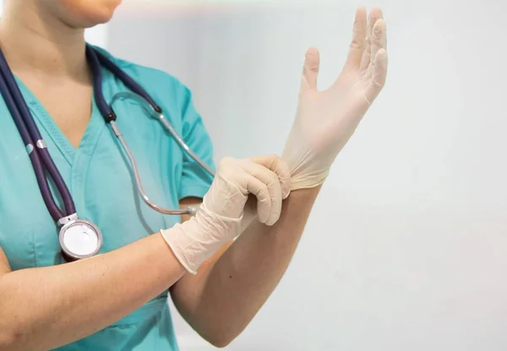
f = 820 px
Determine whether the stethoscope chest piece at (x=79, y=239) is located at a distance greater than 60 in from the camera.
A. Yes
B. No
B
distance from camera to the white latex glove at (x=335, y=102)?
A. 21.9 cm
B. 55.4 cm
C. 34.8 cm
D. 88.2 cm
D
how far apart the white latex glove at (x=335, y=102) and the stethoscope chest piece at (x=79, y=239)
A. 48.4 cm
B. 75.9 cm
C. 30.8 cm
C
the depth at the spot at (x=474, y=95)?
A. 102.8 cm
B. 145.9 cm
A
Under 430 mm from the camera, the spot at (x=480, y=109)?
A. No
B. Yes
A
